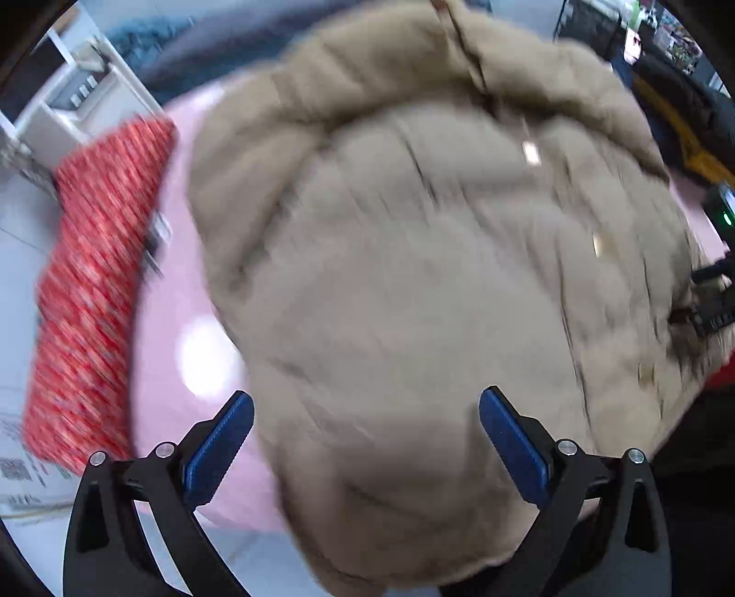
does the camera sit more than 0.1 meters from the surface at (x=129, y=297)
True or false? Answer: True
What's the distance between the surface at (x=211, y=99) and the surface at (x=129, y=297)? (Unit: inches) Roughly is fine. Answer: 15 inches
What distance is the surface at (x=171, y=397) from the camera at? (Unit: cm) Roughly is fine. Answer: 21 centimeters
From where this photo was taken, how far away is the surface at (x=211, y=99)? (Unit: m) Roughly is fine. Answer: 0.34 meters
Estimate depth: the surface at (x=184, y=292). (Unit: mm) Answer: 233 millimeters
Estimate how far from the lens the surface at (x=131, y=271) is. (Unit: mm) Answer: 232 millimeters
